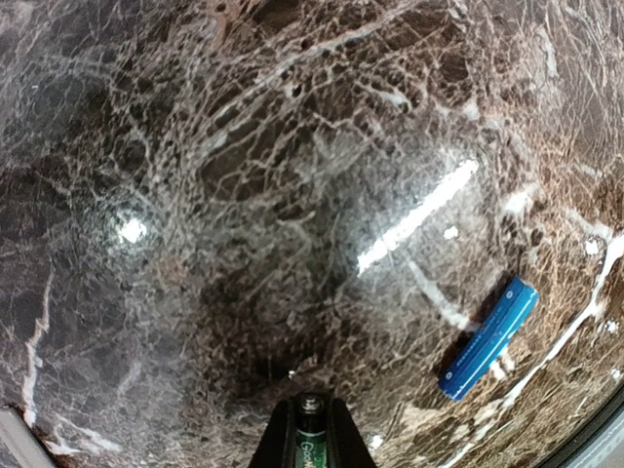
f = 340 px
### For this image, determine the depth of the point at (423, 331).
9.1 cm

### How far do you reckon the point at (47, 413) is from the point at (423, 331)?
13.8 cm

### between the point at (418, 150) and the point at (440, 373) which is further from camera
The point at (440, 373)

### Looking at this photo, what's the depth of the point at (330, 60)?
6.8 cm

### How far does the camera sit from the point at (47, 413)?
8.8 cm

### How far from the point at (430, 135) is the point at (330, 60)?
3.0 cm

